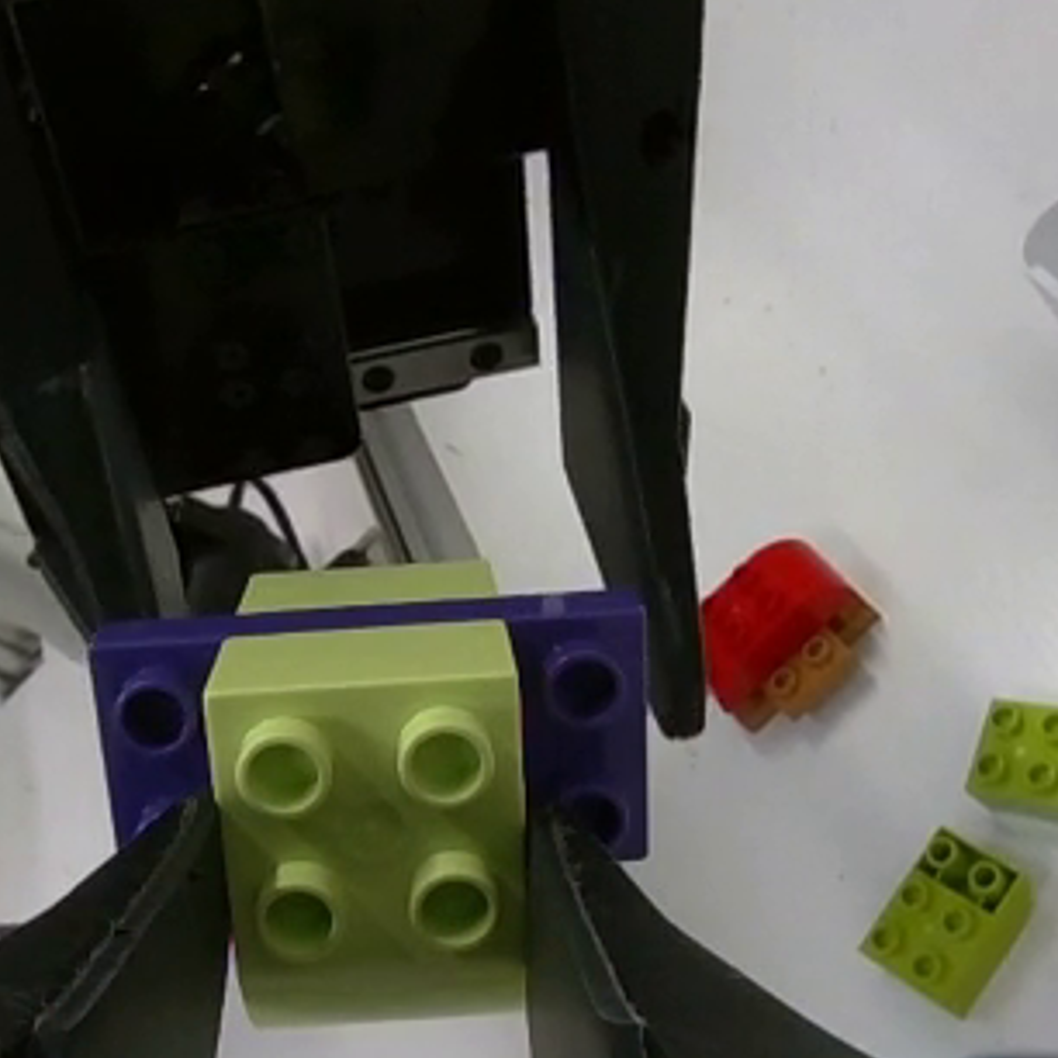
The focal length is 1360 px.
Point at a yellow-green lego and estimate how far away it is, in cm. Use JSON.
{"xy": [959, 911], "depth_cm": 40.2}
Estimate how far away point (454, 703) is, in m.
0.136
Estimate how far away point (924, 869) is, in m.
0.420
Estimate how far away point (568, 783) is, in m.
0.155
